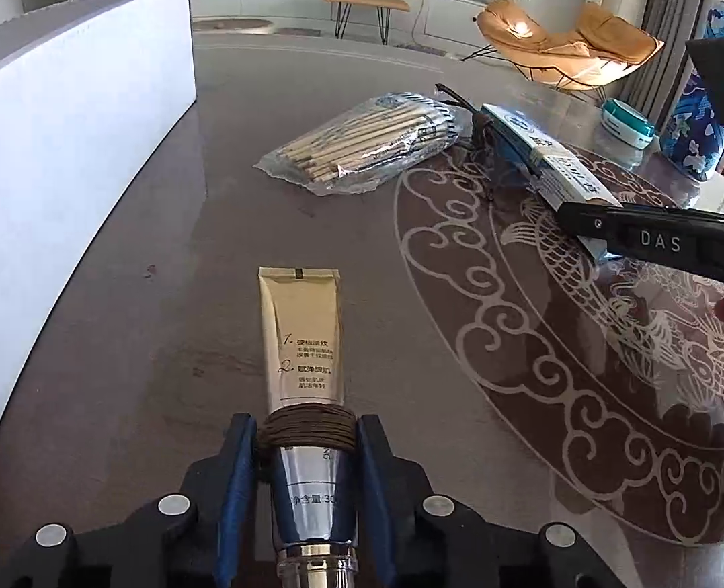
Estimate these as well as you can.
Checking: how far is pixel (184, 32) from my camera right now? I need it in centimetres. Around 23.2 cm.
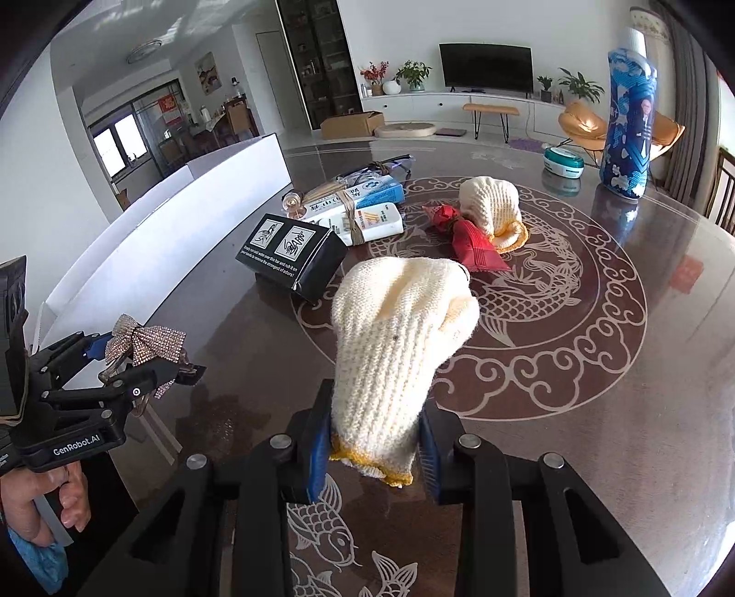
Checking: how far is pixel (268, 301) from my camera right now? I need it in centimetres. Around 25.1 cm.
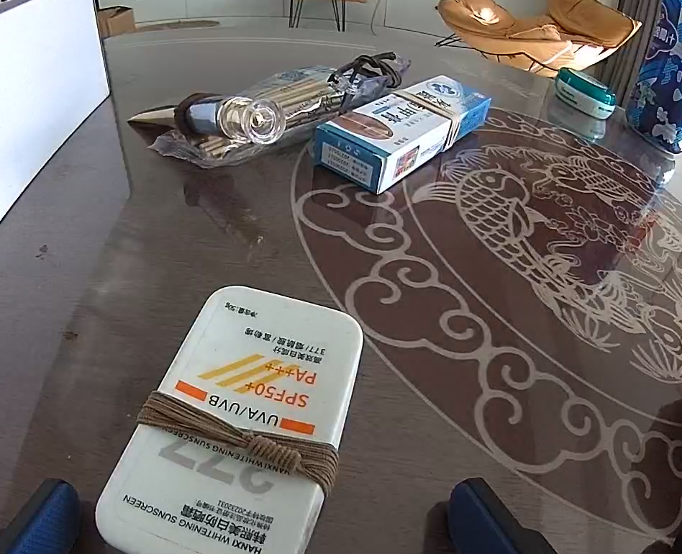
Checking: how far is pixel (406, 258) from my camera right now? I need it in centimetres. Around 18.3 cm.
